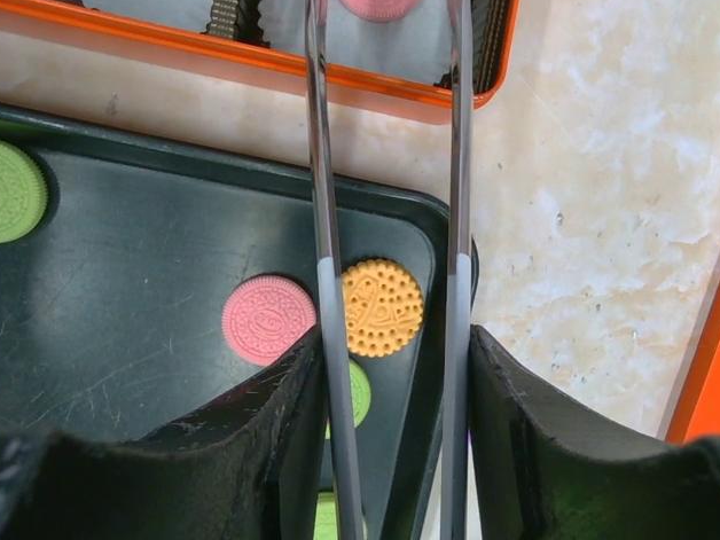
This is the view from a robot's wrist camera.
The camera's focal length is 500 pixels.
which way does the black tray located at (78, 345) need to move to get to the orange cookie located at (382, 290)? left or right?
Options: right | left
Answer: right
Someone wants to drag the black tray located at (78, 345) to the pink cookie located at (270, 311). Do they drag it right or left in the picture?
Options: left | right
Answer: right
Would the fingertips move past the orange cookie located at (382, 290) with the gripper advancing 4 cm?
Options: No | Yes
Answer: No
